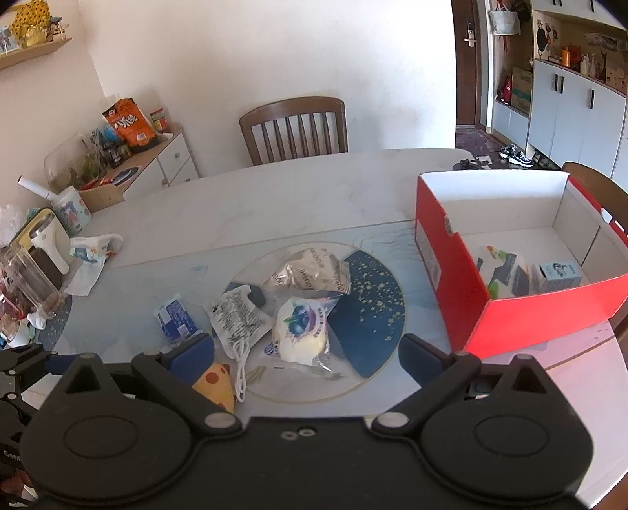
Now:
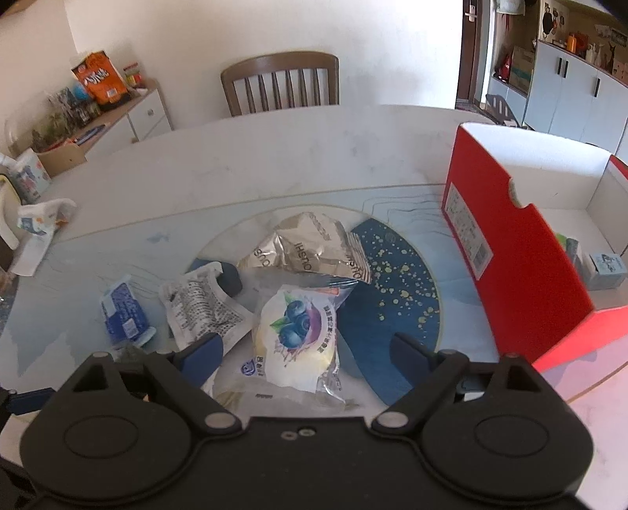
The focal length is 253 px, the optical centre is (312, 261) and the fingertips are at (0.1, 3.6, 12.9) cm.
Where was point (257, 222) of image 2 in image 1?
[275, 256]
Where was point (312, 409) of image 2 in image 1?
[309, 376]
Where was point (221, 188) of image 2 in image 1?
[247, 229]
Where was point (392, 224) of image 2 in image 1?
[375, 254]
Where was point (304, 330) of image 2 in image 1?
[304, 324]
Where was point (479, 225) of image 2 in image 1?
[433, 251]
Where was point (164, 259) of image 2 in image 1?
[205, 283]
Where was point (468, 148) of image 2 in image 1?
[424, 193]
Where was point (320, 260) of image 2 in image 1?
[316, 280]
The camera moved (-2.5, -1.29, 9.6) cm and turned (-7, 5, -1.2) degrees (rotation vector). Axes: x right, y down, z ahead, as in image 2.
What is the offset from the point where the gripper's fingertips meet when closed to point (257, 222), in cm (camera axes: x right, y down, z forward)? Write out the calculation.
Match in image 1: (275, 256)
Lens distortion: small
Without the rotation = (275, 256) rotated by (7, -5, 1.2) degrees = (252, 223)
Disparity in x = 252 - 257 = -5 px, too small to triangulate
Depth ~ 26.1 cm
Right of the camera = (x - centre x) * depth / focal length = (257 - 312) * 26.1 / 253 = -5.7 cm
Down from the camera = (y - centre y) * depth / focal length = (222 - 261) * 26.1 / 253 = -4.0 cm
From the fingertips = (right, down, depth) - fingertips = (-5.7, -4.0, 26.1) - (0.1, 3.6, 12.9) = (-5.8, -7.6, 13.2) cm
Between the fingers? no
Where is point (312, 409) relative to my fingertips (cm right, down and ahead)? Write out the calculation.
Match in image 1: (309, 376)
Lens distortion: large, but it has little effect on this depth
Without the rotation = (309, 376) rotated by (7, -5, 1.2) degrees = (285, 341)
Disparity in y = 341 - 409 = -68 px
Pixels from centre = 341 - 261 = 80 px
Depth = (focal length * move down - pixels from centre * move ahead) / disparity = (253 * (-1.29) - 80 * 9.6) / (-68) = (-326.37 - 768) / (-68) = -1094.37 / (-68) = 16.1 cm
Right of the camera ~ 0.0 cm
Down from the camera ~ 10.7 cm
From the fingertips = (right, down, depth) - fingertips = (0.0, 10.7, 16.1) - (0.1, 3.6, 12.9) = (-0.1, 7.1, 3.2) cm
Between the fingers? no
